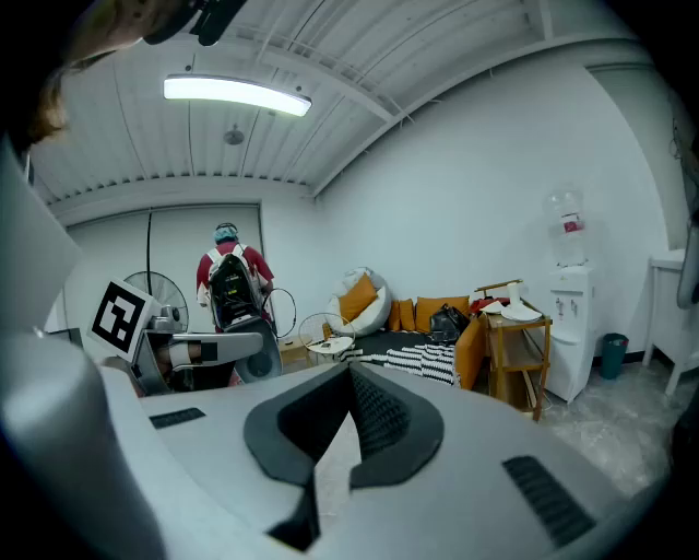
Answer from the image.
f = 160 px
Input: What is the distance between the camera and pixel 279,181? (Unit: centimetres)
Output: ~243.2 cm.
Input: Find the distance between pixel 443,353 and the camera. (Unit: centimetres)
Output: ~102.0 cm.
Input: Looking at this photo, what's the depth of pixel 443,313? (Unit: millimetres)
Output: ~1188 mm.
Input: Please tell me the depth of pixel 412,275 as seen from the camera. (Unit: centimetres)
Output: ~170.2 cm.
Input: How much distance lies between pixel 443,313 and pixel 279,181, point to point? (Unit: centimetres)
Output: ~302.4 cm.
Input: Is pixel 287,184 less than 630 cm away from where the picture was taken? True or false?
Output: True.
